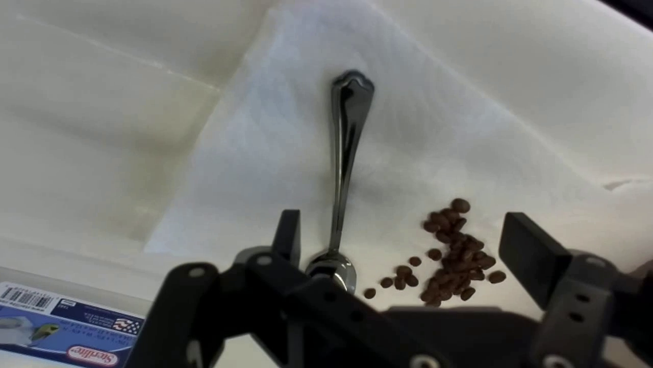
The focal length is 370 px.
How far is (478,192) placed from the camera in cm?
20.9

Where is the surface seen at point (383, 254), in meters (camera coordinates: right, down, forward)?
(0.035, 0.044, 0.240)

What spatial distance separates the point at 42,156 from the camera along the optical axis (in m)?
0.189

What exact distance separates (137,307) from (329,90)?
0.202 metres

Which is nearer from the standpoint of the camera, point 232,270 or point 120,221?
point 232,270

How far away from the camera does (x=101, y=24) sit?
15.1cm

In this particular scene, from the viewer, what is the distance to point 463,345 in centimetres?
8.4

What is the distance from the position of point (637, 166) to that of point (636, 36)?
7.7 centimetres

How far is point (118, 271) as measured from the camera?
0.802ft

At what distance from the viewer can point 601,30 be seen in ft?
0.515

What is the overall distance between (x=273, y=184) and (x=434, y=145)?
0.086 metres

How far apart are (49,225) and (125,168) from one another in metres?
0.070

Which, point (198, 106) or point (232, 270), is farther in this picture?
point (198, 106)

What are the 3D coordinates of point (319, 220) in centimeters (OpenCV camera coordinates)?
(-0.6, 2.0, 21.9)

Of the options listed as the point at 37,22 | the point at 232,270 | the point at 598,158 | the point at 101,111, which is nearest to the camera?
the point at 232,270

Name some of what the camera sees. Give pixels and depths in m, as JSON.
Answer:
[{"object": "spoon", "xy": [346, 142], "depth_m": 0.184}, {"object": "sheet", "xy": [418, 133], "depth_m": 0.184}]

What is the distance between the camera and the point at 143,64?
16.1 cm

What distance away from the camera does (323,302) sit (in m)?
0.089
